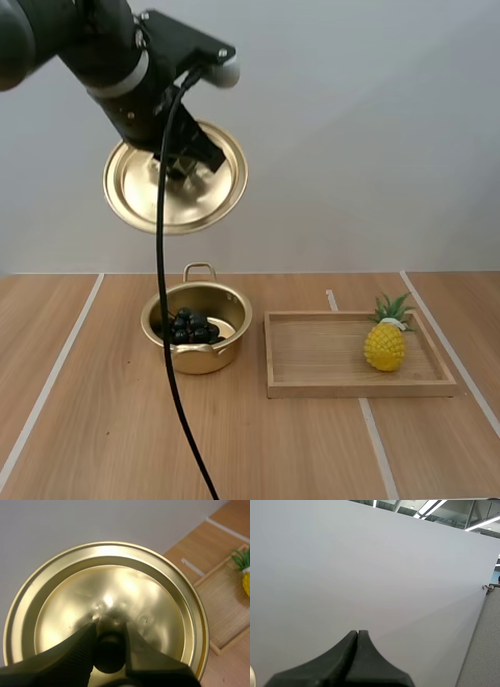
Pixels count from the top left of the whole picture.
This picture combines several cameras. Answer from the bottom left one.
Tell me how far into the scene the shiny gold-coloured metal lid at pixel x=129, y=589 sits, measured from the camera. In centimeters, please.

14.6 cm.

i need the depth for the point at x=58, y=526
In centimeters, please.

Around 24.8 cm.

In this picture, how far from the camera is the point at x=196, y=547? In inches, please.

I'd say 18.5 in.

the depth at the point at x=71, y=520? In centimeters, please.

I'd say 25.4 cm.

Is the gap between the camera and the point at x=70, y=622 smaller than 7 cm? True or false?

false

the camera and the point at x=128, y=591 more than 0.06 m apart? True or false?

true

